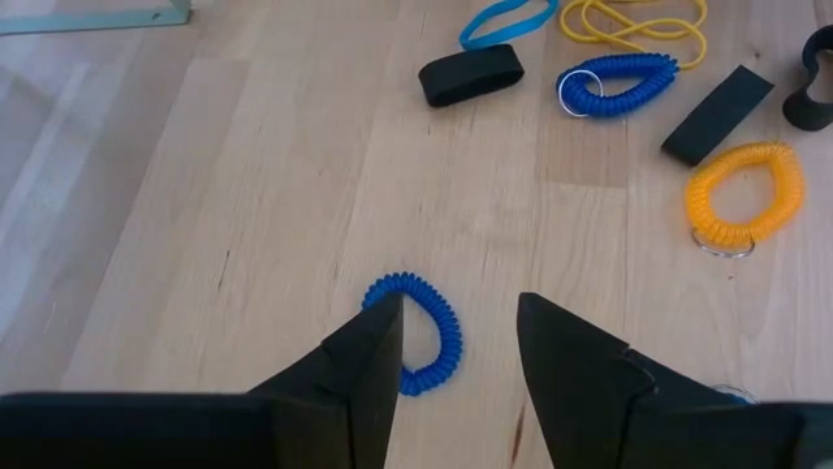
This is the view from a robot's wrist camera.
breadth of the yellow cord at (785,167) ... 57 millimeters
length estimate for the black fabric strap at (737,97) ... 58 millimeters
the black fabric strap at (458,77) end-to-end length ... 54 millimeters
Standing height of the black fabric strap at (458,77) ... 16 millimeters
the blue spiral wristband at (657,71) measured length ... 59 millimeters
